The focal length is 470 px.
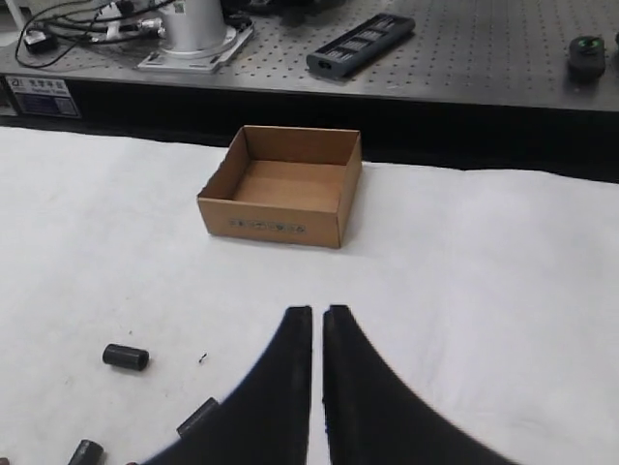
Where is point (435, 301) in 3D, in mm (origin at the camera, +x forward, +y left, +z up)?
(427, -108, -82)

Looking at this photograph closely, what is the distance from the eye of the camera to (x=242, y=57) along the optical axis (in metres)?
0.723

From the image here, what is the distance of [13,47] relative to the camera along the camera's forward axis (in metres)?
0.827

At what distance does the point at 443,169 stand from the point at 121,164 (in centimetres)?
41.7

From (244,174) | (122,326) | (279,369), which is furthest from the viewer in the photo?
(244,174)

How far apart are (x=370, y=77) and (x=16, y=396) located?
528 mm

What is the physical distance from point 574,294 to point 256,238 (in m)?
0.305

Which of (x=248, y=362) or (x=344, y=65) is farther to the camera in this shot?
(x=344, y=65)

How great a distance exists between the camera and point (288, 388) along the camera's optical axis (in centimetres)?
8.0

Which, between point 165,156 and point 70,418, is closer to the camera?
point 70,418

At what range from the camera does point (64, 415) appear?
1.248 feet

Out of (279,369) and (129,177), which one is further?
(129,177)

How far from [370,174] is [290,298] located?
0.658ft

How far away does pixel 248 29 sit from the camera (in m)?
0.778

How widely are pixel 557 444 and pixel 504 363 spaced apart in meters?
0.065

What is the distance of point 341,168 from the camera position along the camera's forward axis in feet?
1.922

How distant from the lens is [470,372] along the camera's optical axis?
1.232ft

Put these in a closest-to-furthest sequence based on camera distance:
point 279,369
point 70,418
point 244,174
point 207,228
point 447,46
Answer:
point 279,369, point 70,418, point 207,228, point 244,174, point 447,46

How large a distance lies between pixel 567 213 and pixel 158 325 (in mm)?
420

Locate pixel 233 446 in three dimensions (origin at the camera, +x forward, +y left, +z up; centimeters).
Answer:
(6.5, 1.1, -3.2)

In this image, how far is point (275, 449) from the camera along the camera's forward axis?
63mm

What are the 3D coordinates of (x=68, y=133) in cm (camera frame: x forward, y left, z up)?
(70.6, 36.5, 11.4)

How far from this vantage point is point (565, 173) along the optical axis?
56.9cm
